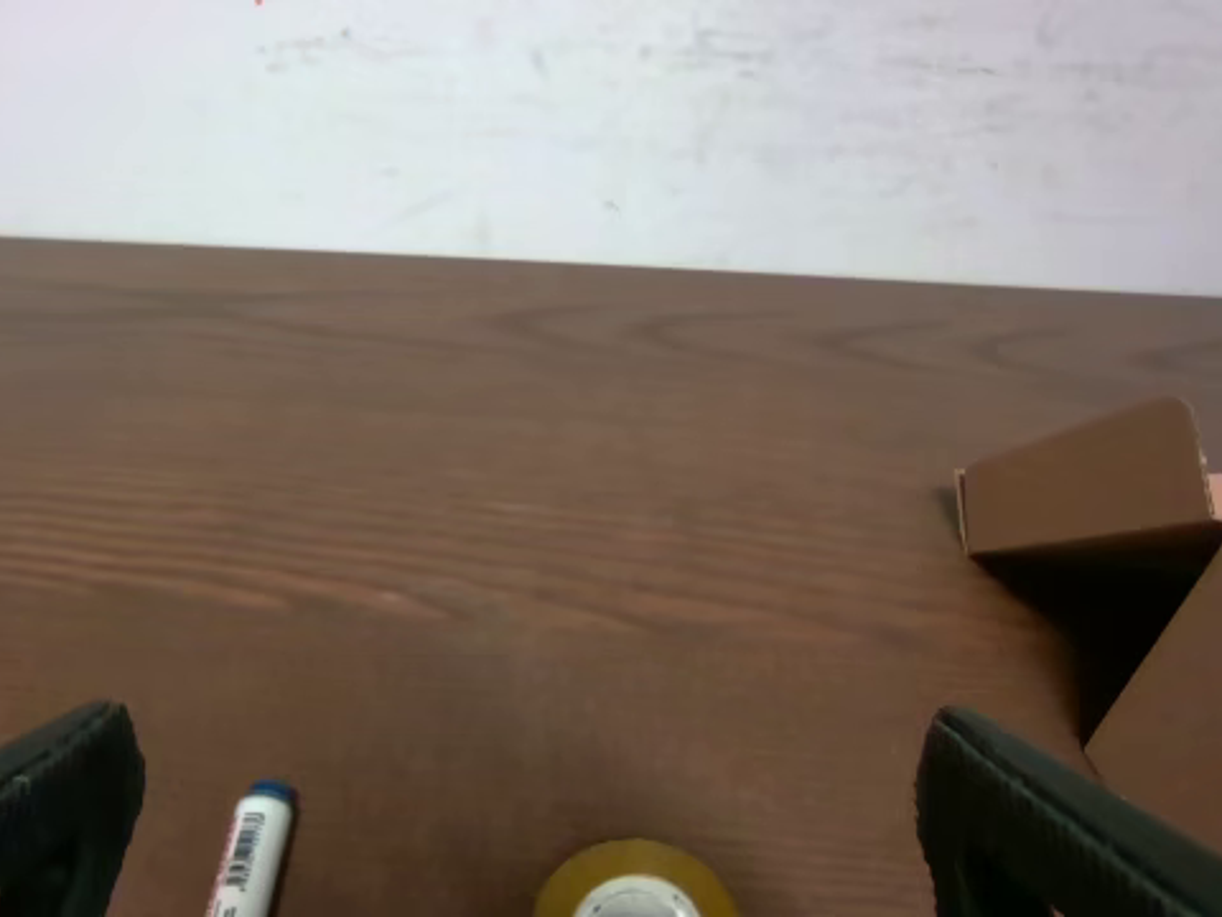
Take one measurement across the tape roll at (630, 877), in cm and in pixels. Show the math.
Actual size ≈ 4.3 cm
Edge pixels: (551, 877), (716, 877)
Size in the image = 716 − 551 = 165 px
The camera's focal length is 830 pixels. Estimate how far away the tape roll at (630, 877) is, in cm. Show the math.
Distance = focal length × actual size ÷ size in the image = 830 × 4.3 ÷ 165 = 21.6 cm
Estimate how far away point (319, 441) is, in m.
0.41
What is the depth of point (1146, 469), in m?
0.25
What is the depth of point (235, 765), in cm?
26.1
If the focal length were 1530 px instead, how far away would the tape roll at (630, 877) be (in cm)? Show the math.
Distance = focal length × actual size ÷ size in the image = 1530 × 4.3 ÷ 165 = 39.9 cm
